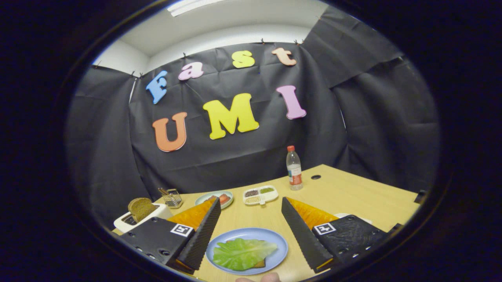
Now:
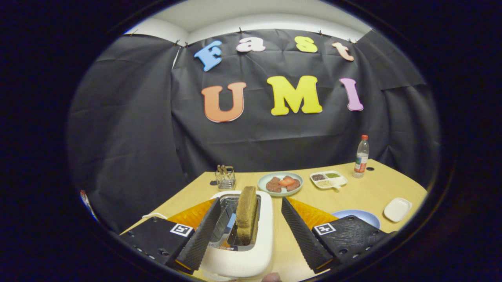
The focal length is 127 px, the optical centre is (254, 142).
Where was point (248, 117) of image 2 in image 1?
[192, 144]
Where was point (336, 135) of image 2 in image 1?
[278, 148]
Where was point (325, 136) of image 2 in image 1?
[266, 151]
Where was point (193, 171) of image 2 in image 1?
[158, 194]
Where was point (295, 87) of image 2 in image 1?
[229, 109]
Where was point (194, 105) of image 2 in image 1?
[148, 137]
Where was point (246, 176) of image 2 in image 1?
[193, 196]
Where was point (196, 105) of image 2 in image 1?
[150, 137]
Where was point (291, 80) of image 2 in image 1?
[225, 102]
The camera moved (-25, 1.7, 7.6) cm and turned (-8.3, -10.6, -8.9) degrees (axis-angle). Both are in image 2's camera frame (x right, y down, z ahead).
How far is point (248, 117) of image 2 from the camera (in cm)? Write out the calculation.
In image 1: (192, 144)
Lens distortion: too large to triangulate
Depth by eye: about 80.5 cm
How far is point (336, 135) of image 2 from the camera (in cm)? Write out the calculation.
In image 1: (278, 148)
Lens distortion: too large to triangulate
Depth by eye: about 76.7 cm
